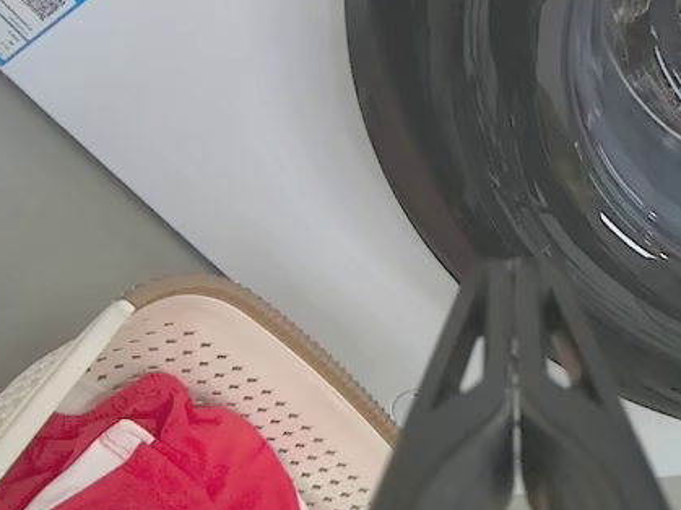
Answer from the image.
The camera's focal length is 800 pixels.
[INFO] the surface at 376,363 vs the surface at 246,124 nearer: surface at 246,124
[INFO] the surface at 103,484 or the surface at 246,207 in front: surface at 103,484
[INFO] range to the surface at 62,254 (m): 0.584
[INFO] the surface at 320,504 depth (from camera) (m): 0.599
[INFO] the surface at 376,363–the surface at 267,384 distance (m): 0.139
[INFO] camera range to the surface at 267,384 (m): 0.534
